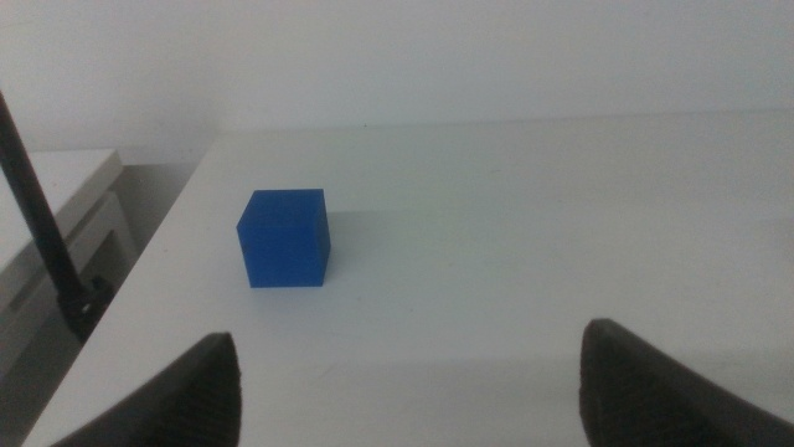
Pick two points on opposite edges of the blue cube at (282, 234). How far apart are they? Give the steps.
True size: about 6.7 cm
Opposite edges: (282, 190), (284, 285)
Size in the image = sqrt((284 - 282)^2 + (285 - 190)^2) = 95 px
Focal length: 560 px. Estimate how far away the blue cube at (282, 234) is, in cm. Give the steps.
Distance from the camera = focal length * true size / size in the image = 560 * 6.7 / 95 = 39.5 cm
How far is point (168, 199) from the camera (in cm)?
67.8
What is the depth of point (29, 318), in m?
0.450
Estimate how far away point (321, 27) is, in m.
0.576
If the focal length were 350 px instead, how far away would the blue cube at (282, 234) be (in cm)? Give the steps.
Distance from the camera = focal length * true size / size in the image = 350 * 6.7 / 95 = 24.7 cm
